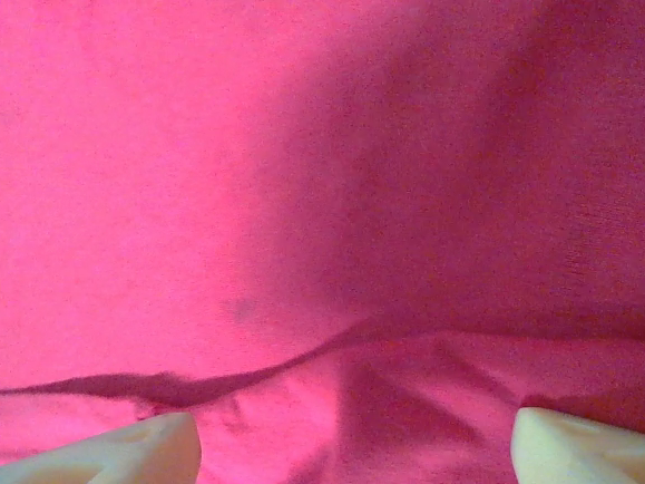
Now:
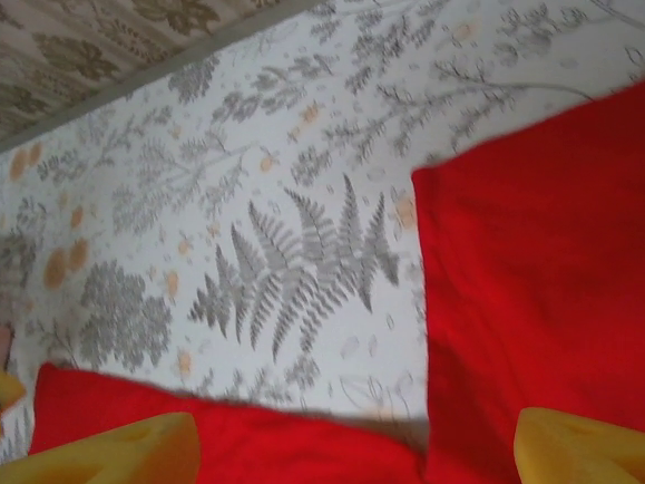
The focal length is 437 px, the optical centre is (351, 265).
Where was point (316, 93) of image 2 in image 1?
out of view
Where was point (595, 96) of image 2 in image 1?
out of view
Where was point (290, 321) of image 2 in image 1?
out of view
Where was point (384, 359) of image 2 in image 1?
out of view
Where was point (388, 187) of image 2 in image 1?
out of view
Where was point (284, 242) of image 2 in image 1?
out of view
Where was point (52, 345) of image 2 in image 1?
out of view
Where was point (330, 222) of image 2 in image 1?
out of view
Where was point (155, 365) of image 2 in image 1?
out of view
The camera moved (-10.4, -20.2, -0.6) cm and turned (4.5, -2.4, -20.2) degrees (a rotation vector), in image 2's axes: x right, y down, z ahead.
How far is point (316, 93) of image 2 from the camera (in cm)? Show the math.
Same point in image 1: out of view, so can't triangulate
Estimated depth: about 26.5 cm
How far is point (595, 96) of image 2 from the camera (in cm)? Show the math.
Same point in image 1: out of view, so can't triangulate
Estimated depth: about 18.1 cm
